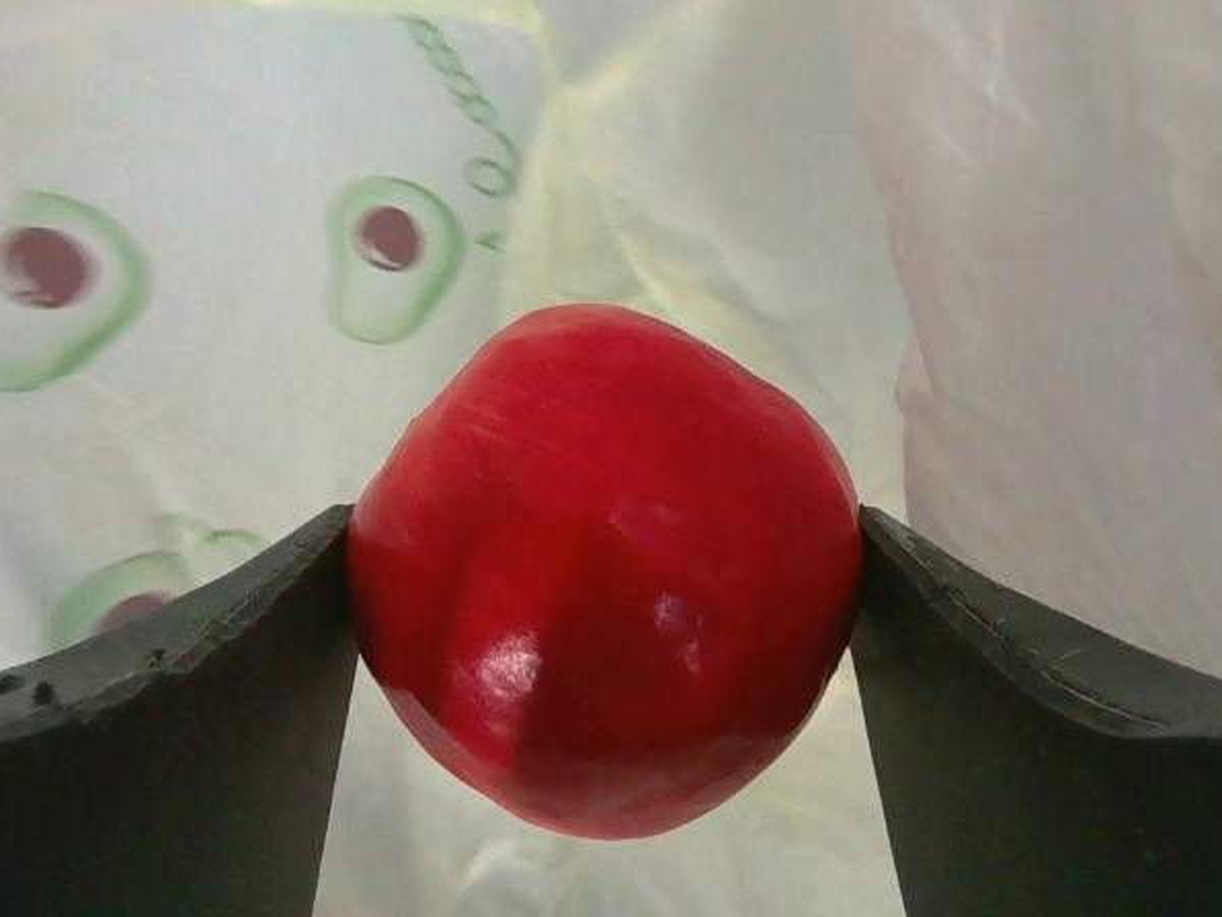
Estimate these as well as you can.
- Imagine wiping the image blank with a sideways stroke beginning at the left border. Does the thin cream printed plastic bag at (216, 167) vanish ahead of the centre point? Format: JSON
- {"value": "yes"}
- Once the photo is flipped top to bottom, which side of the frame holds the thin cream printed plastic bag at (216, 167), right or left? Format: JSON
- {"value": "left"}
